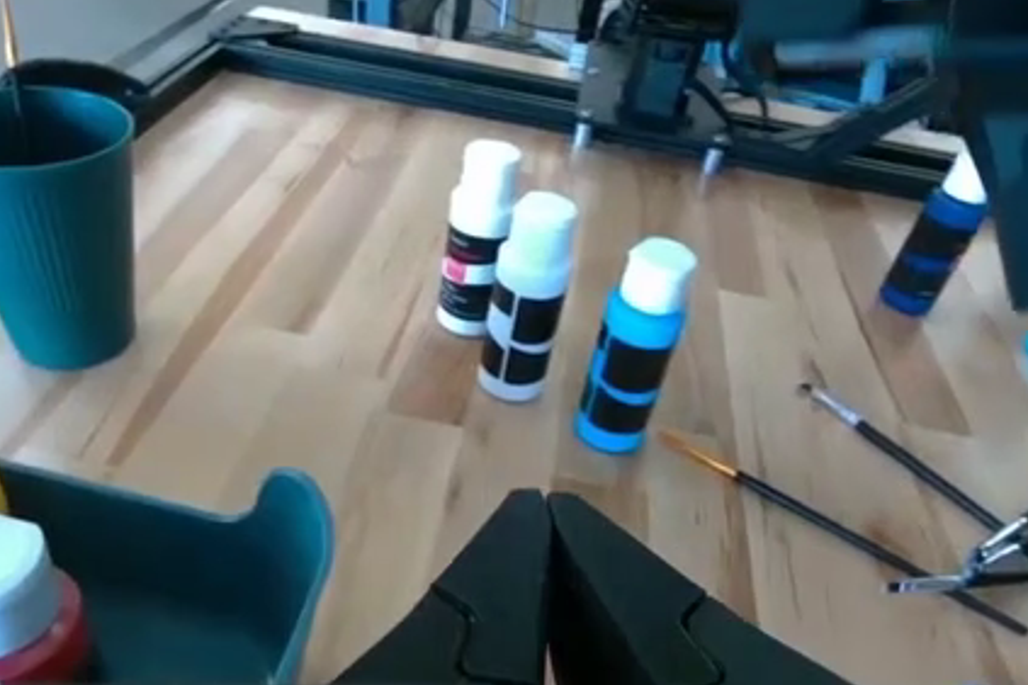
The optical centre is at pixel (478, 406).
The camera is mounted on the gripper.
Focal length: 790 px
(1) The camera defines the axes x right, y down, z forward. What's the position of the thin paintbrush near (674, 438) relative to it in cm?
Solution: (9.7, 1.7, 38.5)
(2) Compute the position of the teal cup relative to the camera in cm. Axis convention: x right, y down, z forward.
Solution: (-16.9, -7.9, 30.1)
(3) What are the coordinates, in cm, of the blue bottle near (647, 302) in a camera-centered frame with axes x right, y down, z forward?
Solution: (6.9, -4.1, 31.9)
